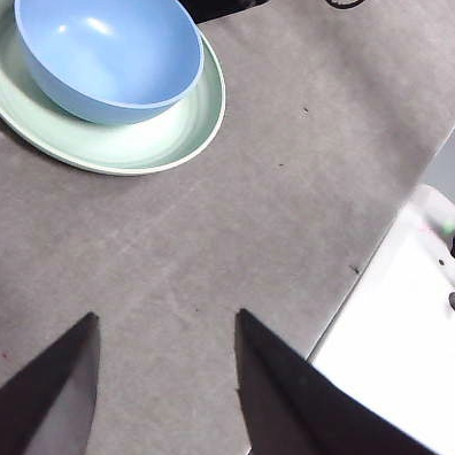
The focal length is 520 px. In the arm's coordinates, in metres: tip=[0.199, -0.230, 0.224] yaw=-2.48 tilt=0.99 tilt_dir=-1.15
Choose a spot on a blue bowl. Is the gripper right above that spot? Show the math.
Blue bowl: at (113, 46)
Where the gripper would land: (48, 454)
Offset right in the picture ≈ 0.012 m
Offset up in the picture ≈ 0.300 m
Picture right, in the arm's axes = (cos(yaw), sin(yaw)) = (cos(-2.48), sin(-2.48)) = (-0.789, -0.614)
Picture up, in the arm's axes = (-sin(yaw), cos(yaw)) = (0.614, -0.789)
Move = offset right × picture right + offset up × picture up = 0.012 × (-0.789, -0.614) + 0.300 × (0.614, -0.789) = (0.175, -0.244) m
New position = tip + move = (0.199, -0.230) + (0.175, -0.244) = (0.374, -0.474) m
Length of the move = √(0.175² + (-0.244)²) = 0.300 m
Lined up (within 0.02 m)? 0.300 ≥ 0.02, so no
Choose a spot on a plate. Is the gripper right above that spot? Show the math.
Plate: at (162, 143)
Where the gripper would land: (48, 454)
Offset right in the picture ≈ 0.058 m
Offset up in the picture ≈ 0.218 m
Picture right, in the arm's axes = (cos(yaw), sin(yaw)) = (cos(-2.48), sin(-2.48)) = (-0.789, -0.614)
Picture up, in the arm's axes = (-sin(yaw), cos(yaw)) = (0.614, -0.789)
Move = offset right × picture right + offset up × picture up = 0.058 × (-0.789, -0.614) + 0.218 × (0.614, -0.789) = (0.088, -0.208) m
New position = tip + move = (0.199, -0.230) + (0.088, -0.208) = (0.287, -0.438) m
Length of the move = √(0.088² + (-0.208)²) = 0.226 m
Lined up (within 0.02 m)? 0.226 ≥ 0.02, so no
